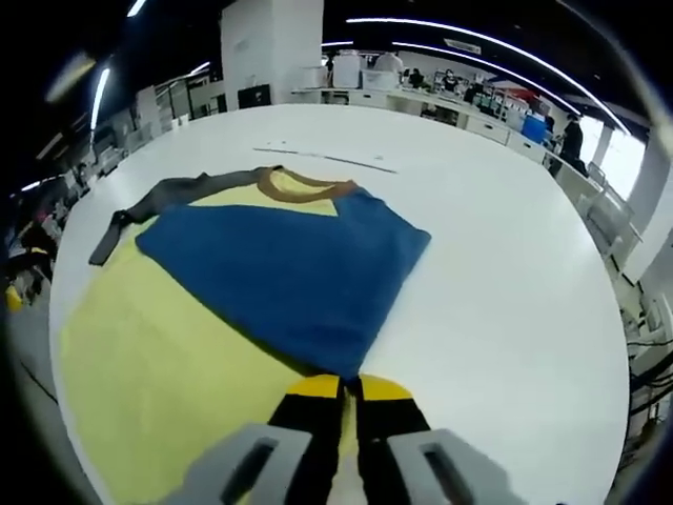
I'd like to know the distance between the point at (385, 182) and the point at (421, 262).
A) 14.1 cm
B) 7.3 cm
A
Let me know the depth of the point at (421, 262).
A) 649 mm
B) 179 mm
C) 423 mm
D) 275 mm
B
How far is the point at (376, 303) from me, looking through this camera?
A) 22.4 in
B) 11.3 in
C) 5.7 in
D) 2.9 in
C
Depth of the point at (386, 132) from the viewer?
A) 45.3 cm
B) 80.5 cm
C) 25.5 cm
A
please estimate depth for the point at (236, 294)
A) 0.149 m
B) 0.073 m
A
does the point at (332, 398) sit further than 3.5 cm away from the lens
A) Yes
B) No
A
